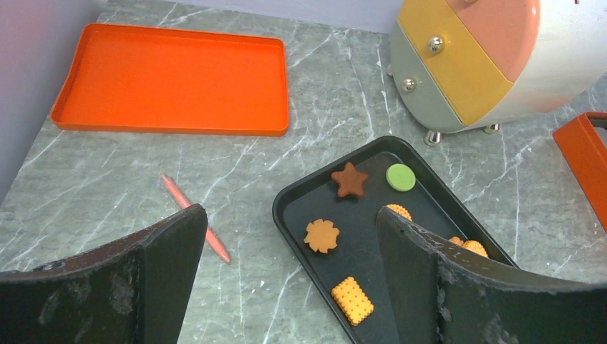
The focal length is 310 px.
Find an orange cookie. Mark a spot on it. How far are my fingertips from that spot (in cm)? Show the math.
Where the fingertips would meet: pixel (289, 210), depth ~ 14.9 cm
Orange cookie: pixel (321, 238), depth ~ 38.7 cm
Forward = object depth - fingertip depth = 38.7 - 14.9 = 23.8 cm
Right of the fingertips ~ 3.0 cm
Down from the fingertips ~ 6.3 cm
Total distance = sqrt(forward**2 + right**2 + down**2) = sqrt(23.8**2 + 3.0**2 + 6.3**2) = 24.8 cm
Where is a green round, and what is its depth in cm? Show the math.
Position in the image: (399, 173)
Opposite edges: (390, 166), (411, 188)
Size in the image = sqrt((411 - 390)**2 + (188 - 166)**2) = 30 px
Real size ~ 4.3 cm
Distance from the camera = focal length * real size / size in the image = 310 * 4.3 / 30 = 44.4 cm
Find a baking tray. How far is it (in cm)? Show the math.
Position in the image: (159, 80)
Opposite edges: (67, 76), (286, 82)
Size in the image = sqrt((286 - 67)**2 + (82 - 76)**2) = 219 px
Real size ~ 32.6 cm
Distance from the camera = focal length * real size / size in the image = 310 * 32.6 / 219 = 46.1 cm
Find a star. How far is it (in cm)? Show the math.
Position in the image: (348, 178)
Opposite edges: (332, 179), (366, 179)
Size in the image = 366 - 332 = 34 px
Real size ~ 4.8 cm
Distance from the camera = focal length * real size / size in the image = 310 * 4.8 / 34 = 43.8 cm
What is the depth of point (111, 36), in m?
0.504
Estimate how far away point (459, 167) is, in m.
0.495
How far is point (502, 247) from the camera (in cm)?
43.8
